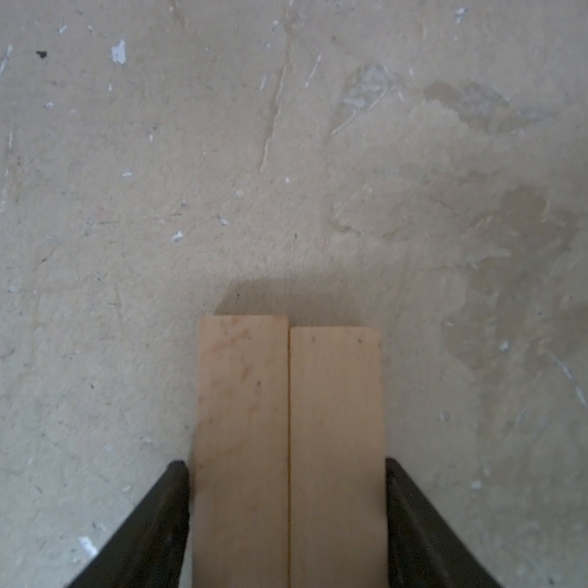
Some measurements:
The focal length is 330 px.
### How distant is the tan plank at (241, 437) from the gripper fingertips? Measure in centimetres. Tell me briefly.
The distance separating the tan plank at (241, 437) from the fingertips is 2.0 centimetres.

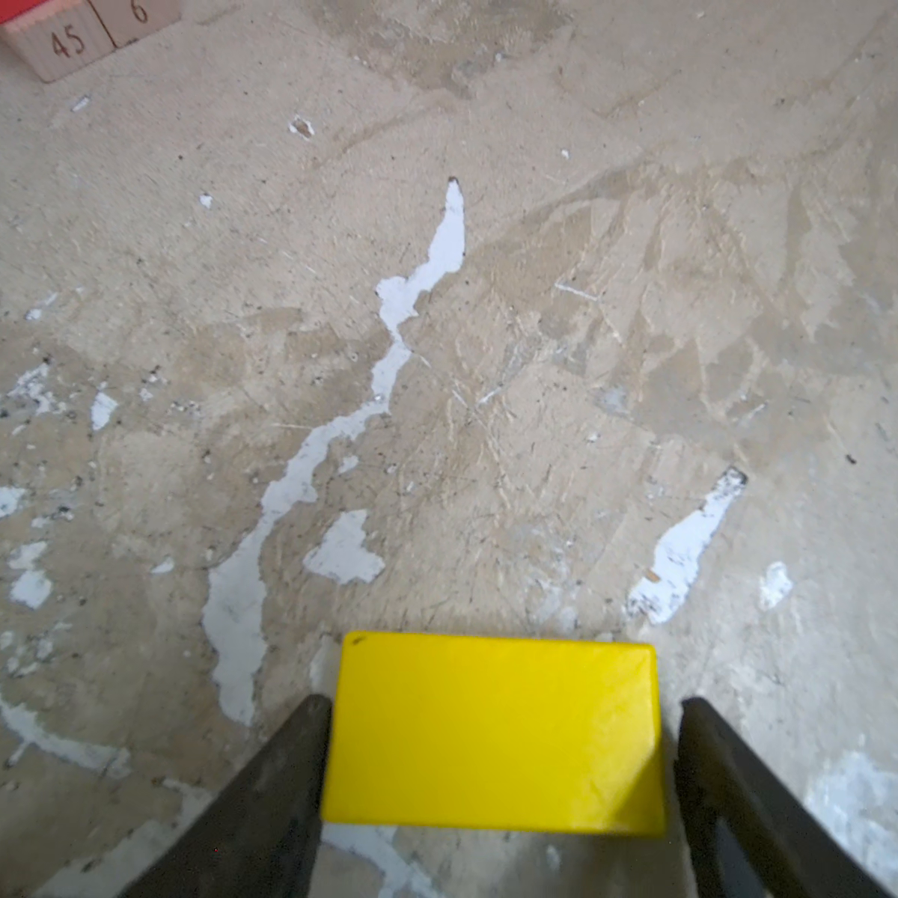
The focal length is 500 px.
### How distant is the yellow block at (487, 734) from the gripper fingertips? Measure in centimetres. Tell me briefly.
The distance separating the yellow block at (487, 734) from the fingertips is 0.8 centimetres.

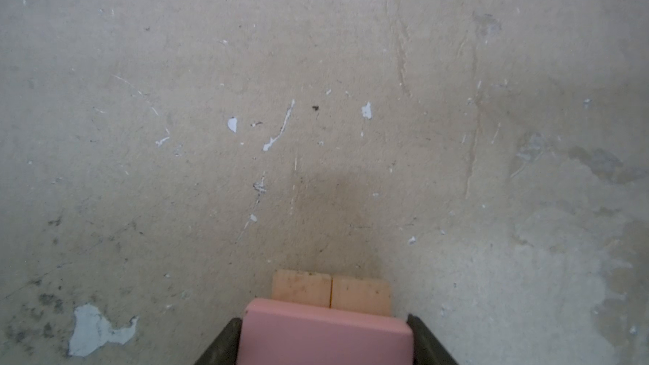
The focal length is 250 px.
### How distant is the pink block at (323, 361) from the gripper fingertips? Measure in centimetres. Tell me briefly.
The distance separating the pink block at (323, 361) from the fingertips is 1.4 centimetres.

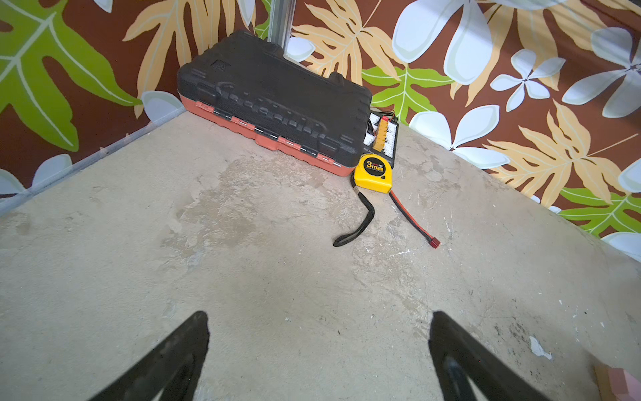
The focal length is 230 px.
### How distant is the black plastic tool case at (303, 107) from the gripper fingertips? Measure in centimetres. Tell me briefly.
The distance separating the black plastic tool case at (303, 107) from the fingertips is 28.5 centimetres.

